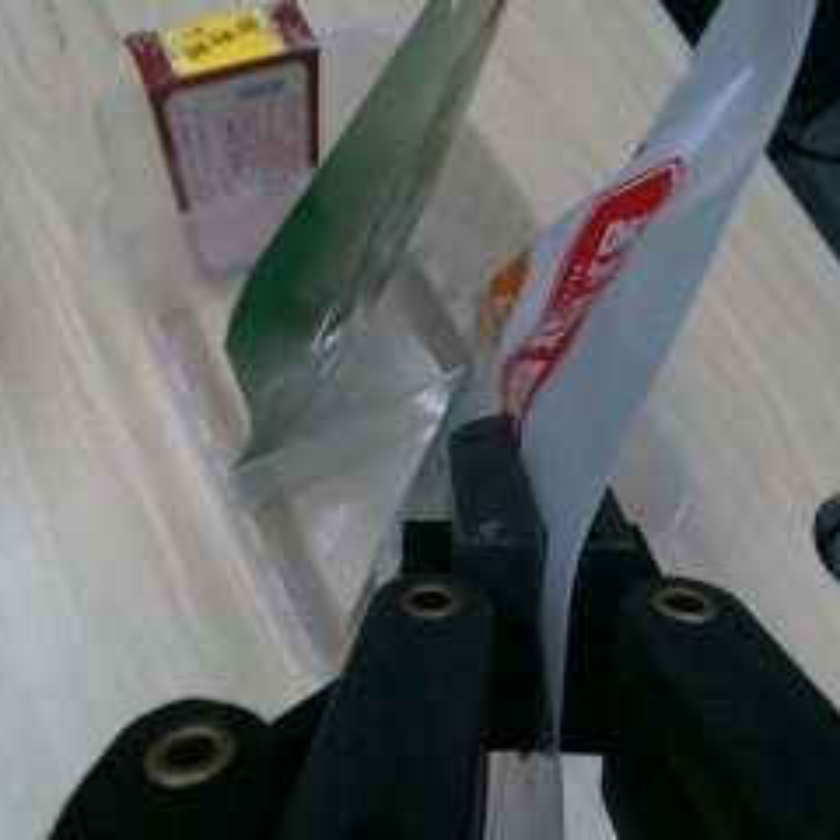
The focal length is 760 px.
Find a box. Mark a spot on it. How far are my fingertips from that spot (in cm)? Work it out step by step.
Where the fingertips would meet: at (496, 479), depth ≈ 11.2 cm
Box: at (229, 68), depth ≈ 24.6 cm
Ahead = object depth - fingertip depth = 24.6 - 11.2 = 13.4 cm
Right of the fingertips ≈ -7.6 cm
Down from the fingertips ≈ -12.4 cm
Straight-line distance = √(ahead² + right² + down²) = √(13.4² + (-7.6)² + (-12.4)²) = 19.8 cm
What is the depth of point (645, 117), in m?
0.429
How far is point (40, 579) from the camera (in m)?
0.298
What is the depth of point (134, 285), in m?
0.314
